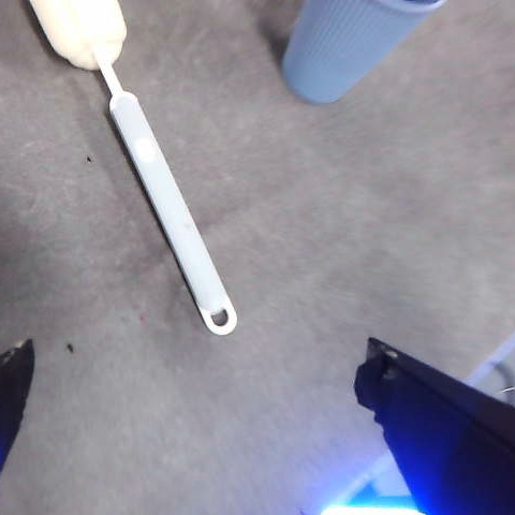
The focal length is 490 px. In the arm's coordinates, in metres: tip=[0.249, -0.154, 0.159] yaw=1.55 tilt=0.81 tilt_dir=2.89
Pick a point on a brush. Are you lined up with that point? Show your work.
Brush: pixel (172, 209)
Where the gripper would land if lowered straight down: (136, 417)
Gap right in the image ≈ 0.013 m
Gap up in the image ≈ 0.121 m
Image right, in the arm's axes = (cos(yaw), sin(yaw)) = (cos(1.55), sin(1.55)) = (0.021, 1.000)
Image up, in the arm's axes = (-sin(yaw), cos(yaw)) = (-1.000, 0.021)
Move = gap right * image right + gap up * image up = 0.013 * (0.021, 1.000) + 0.121 * (-1.000, 0.021) = (-0.121, 0.016) m
Target = tip + move = (0.249, -0.154) + (-0.121, 0.016) = (0.128, -0.138) m
Distance to move = sqrt((-0.121)^2 + 0.016^2) = 0.122 m
Lined up (within 0.02 m)? 0.122 >= 0.02, so no
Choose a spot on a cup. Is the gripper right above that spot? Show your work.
Cup: pixel (348, 48)
Where the gripper would land if lowered straight down: (136, 417)
Gap right in the image ≈ 0.120 m
Gap up in the image ≈ 0.228 m
Image right, in the arm's axes = (cos(yaw), sin(yaw)) = (cos(1.55), sin(1.55)) = (0.021, 1.000)
Image up, in the arm's axes = (-sin(yaw), cos(yaw)) = (-1.000, 0.021)
Move = gap right * image right + gap up * image up = 0.120 * (0.021, 1.000) + 0.228 * (-1.000, 0.021) = (-0.225, 0.125) m
Target = tip + move = (0.249, -0.154) + (-0.225, 0.125) = (0.024, -0.029) m
Distance to move = sqrt((-0.225)^2 + 0.125^2) = 0.257 m
Lined up (within 0.02 m)? 0.257 >= 0.02, so no
